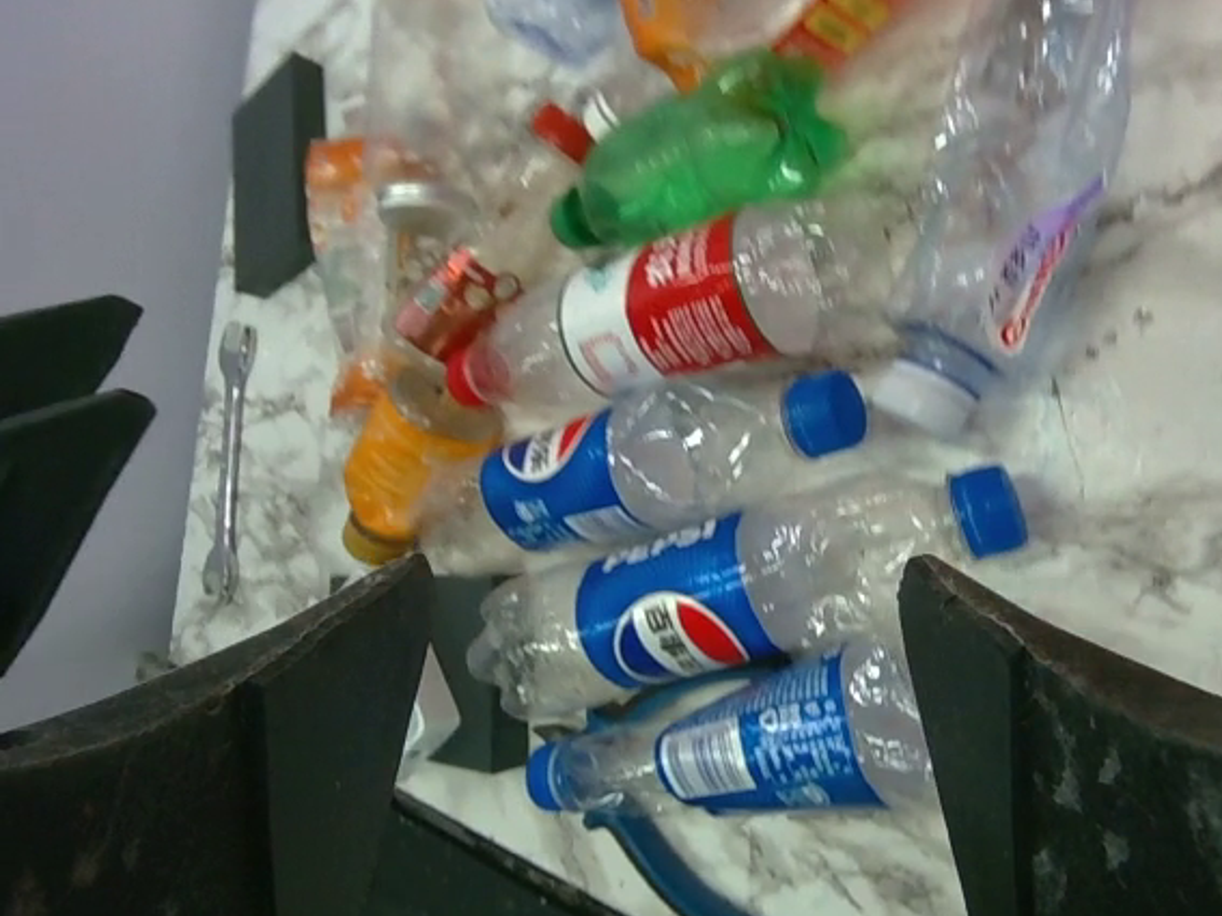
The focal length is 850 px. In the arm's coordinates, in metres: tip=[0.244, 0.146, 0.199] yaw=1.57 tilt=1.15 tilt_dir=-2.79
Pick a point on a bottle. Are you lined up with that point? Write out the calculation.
Bottle: pixel (792, 574)
Spot straight below the gripper: (1017, 580)
Gap right in the picture ≈ -0.063 m
Gap up in the picture ≈ 0.004 m
Picture right, in the arm's axes = (cos(yaw), sin(yaw)) = (cos(1.57), sin(1.57)) = (0.001, 1.000)
Picture up, in the arm's axes = (-sin(yaw), cos(yaw)) = (-1.000, 0.001)
Move = gap right × picture right + gap up × picture up = -0.063 × (0.001, 1.000) + 0.004 × (-1.000, 0.001) = (-0.004, -0.063) m
New position = tip + move = (0.244, 0.146) + (-0.004, -0.063) = (0.240, 0.083) m
Distance to move = √((-0.004)² + (-0.063)²) = 0.063 m
Lined up (within 0.02 m)? 0.063 ≥ 0.02, so no
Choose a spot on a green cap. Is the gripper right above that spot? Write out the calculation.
Green cap: pixel (572, 229)
Spot straight below the gripper: (1017, 580)
Gap right in the picture ≈ -0.191 m
Gap up in the picture ≈ 0.175 m
Picture right, in the arm's axes = (cos(yaw), sin(yaw)) = (cos(1.57), sin(1.57)) = (0.001, 1.000)
Picture up, in the arm's axes = (-sin(yaw), cos(yaw)) = (-1.000, 0.001)
Move = gap right × picture right + gap up × picture up = -0.191 × (0.001, 1.000) + 0.175 × (-1.000, 0.001) = (-0.175, -0.191) m
New position = tip + move = (0.244, 0.146) + (-0.175, -0.191) = (0.069, -0.045) m
Distance to move = √((-0.175)² + (-0.191)²) = 0.259 m
Lined up (within 0.02 m)? 0.259 ≥ 0.02, so no
